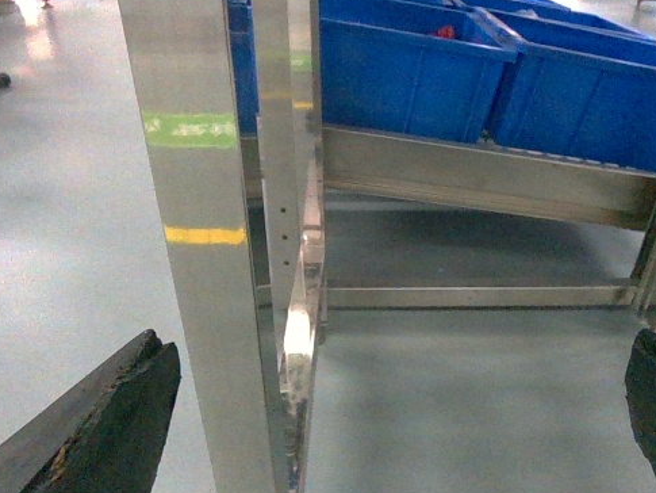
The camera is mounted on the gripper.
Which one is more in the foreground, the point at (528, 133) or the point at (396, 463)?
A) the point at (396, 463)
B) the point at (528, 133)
A
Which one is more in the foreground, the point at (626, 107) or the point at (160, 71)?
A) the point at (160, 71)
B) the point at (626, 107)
A
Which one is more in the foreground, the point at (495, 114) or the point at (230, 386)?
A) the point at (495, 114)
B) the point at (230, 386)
B
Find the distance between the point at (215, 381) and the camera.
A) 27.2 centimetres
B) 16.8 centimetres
A
